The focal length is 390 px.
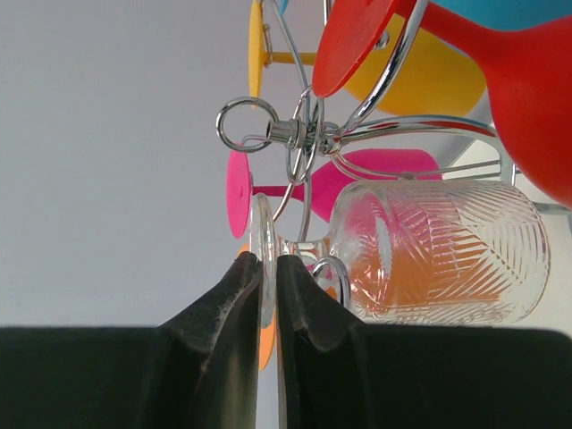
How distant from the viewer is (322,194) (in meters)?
0.31

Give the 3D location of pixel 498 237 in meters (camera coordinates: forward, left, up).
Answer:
(0.147, -0.080, -0.009)

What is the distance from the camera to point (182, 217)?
655 millimetres

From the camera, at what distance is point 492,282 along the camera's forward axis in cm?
14.4

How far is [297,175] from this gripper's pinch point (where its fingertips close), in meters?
0.09

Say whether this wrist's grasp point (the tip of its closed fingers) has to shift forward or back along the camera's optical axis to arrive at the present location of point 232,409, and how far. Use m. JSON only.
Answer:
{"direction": "back", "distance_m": 0.081}

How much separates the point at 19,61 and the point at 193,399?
486 millimetres

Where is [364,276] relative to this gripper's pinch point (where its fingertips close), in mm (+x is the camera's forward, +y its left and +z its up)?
(-1, -36, -6)

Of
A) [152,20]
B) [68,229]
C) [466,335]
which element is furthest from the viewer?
[68,229]

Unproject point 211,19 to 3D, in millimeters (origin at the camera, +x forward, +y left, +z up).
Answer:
(382, 75, 196)

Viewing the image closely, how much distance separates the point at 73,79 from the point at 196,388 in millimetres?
472

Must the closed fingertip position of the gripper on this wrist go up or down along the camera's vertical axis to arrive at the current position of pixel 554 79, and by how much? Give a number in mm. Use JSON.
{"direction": "up", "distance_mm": 60}

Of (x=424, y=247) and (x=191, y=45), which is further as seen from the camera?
(x=191, y=45)

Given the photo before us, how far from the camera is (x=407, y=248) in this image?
14.2cm

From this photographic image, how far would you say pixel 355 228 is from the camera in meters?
0.16

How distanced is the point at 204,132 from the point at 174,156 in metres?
0.06

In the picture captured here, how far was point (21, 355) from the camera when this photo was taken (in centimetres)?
3.2

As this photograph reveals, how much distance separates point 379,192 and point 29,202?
61.6cm

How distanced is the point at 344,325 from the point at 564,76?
0.355 feet

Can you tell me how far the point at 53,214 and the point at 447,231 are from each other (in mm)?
643

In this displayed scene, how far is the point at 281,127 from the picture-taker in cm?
21.0

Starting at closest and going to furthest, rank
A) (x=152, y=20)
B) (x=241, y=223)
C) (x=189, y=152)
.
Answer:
(x=241, y=223), (x=152, y=20), (x=189, y=152)

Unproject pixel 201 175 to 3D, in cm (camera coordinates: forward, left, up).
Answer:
(57.1, 12.6, 5.8)

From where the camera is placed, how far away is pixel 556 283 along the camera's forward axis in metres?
0.40

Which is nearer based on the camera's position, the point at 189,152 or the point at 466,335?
the point at 466,335

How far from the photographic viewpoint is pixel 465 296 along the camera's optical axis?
14.4 centimetres

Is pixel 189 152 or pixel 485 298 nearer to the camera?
pixel 485 298
